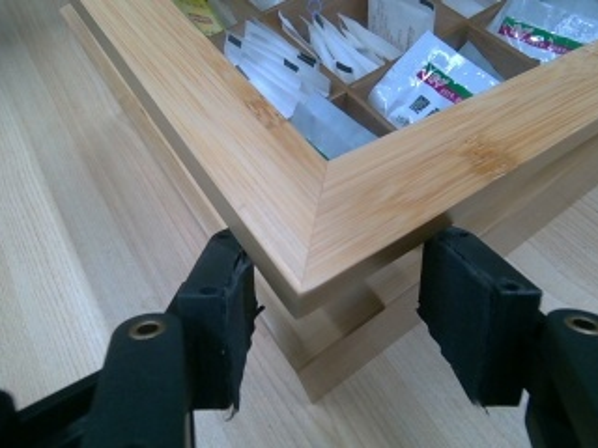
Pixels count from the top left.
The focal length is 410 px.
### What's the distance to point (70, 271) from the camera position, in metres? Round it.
0.22 m.

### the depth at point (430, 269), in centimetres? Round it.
9 cm.

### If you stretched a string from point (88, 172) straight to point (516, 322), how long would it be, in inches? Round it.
10 in.

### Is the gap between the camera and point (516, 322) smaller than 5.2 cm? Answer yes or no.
No.

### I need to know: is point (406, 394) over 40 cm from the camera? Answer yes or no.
No.

